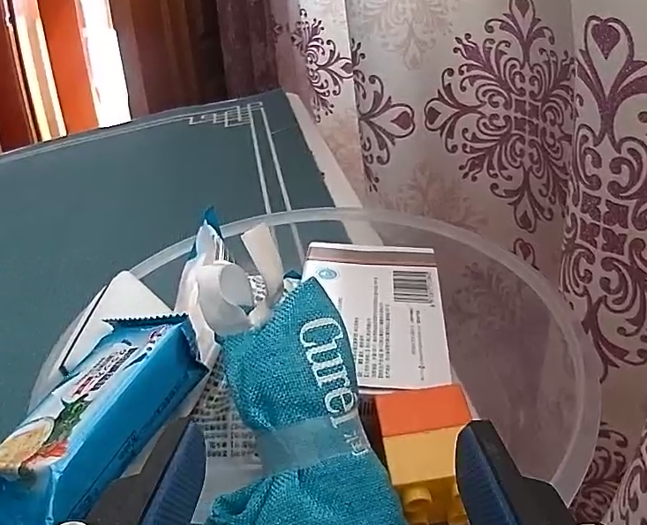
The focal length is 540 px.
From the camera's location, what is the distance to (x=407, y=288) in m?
0.242

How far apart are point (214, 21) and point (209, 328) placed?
109.0 centimetres

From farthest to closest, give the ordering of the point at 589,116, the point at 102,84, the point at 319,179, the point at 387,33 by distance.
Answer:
1. the point at 102,84
2. the point at 319,179
3. the point at 387,33
4. the point at 589,116

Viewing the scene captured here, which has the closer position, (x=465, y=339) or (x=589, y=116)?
(x=589, y=116)

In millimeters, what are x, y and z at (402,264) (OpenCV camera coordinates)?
(38, 1, 258)

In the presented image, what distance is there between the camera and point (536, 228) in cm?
32.7

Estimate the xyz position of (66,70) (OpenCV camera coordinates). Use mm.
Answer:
(-1204, -915, 2250)

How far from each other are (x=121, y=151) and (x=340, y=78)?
9.30 inches

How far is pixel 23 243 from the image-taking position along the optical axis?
38.7 centimetres

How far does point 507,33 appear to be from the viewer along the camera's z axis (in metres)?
0.287

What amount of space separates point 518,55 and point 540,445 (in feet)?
0.723

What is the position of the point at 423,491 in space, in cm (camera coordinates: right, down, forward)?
(3.0, 7.0, 15.4)

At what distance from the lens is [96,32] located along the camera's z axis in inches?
102.25

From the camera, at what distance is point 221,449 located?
0.572 feet

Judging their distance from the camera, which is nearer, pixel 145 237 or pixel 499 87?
pixel 499 87

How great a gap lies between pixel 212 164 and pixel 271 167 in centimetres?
6.0

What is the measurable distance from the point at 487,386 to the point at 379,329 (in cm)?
5.7

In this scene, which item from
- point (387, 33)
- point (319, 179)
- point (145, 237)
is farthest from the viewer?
point (319, 179)

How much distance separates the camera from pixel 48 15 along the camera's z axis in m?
2.079

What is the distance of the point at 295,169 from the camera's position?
17.34 inches

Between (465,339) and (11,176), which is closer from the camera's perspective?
(465,339)

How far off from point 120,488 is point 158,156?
1.511ft

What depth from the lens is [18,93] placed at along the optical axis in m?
1.436
